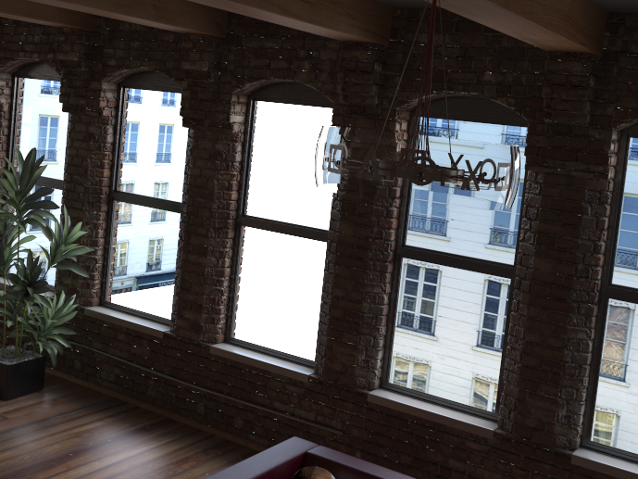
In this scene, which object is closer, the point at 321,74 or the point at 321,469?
the point at 321,469

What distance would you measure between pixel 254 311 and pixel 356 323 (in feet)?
3.51

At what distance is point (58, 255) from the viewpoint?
7014 millimetres

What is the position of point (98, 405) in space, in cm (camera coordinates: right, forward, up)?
(-184, 709, -138)

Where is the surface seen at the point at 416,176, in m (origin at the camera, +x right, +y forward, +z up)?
(0.34, 2.83, 0.22)

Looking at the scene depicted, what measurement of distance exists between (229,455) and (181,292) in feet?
4.46

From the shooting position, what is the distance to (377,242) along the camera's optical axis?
5.81 metres

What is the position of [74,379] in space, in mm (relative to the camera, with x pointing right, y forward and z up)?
(-2184, 7582, -1244)

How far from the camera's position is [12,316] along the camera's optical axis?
733 cm

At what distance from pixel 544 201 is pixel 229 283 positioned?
109 inches

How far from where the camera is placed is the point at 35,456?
6026 millimetres

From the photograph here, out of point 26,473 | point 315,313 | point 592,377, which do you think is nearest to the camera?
point 592,377

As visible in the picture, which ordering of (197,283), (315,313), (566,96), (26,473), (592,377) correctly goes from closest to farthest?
(566,96)
(592,377)
(26,473)
(315,313)
(197,283)

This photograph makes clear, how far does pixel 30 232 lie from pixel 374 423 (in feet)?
13.5

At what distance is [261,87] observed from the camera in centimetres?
644

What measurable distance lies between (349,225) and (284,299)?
94 cm

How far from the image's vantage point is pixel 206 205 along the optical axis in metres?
6.62

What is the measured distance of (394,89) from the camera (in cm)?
557

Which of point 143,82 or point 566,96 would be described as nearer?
point 566,96

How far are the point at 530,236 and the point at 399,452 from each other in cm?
179

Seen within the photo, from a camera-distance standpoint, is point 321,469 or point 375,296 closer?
point 321,469

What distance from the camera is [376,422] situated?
589 centimetres

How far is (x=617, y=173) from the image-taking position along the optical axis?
16.3 ft
